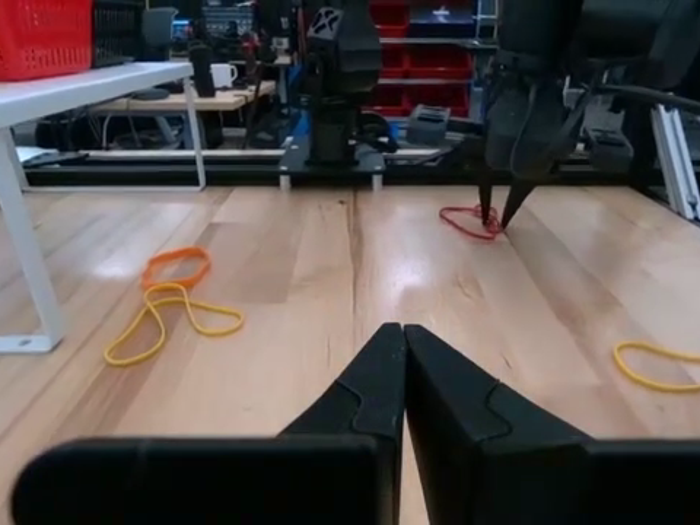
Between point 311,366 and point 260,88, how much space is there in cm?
203.1

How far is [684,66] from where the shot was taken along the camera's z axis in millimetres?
300

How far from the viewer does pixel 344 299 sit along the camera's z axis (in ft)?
1.08

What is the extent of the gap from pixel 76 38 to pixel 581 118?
1.267ft

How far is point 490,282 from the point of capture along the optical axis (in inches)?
13.70

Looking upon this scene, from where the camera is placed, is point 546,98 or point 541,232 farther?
point 541,232

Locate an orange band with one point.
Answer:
[175, 266]

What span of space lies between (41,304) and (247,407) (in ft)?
0.44

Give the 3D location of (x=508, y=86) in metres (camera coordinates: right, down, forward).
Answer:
(0.118, -0.131, 0.350)

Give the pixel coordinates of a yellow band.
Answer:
(158, 327)

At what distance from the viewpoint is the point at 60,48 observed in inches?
13.92

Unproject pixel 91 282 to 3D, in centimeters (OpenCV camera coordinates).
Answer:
(-19.2, 1.5, 35.5)

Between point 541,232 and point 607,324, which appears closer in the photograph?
point 607,324

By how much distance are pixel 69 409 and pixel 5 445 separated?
2.8 centimetres

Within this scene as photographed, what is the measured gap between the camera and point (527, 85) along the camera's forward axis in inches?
13.54

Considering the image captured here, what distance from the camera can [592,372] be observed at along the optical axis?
0.26 m

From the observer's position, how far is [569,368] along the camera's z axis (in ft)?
0.85

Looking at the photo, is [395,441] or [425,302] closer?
[395,441]

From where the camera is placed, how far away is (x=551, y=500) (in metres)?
0.04
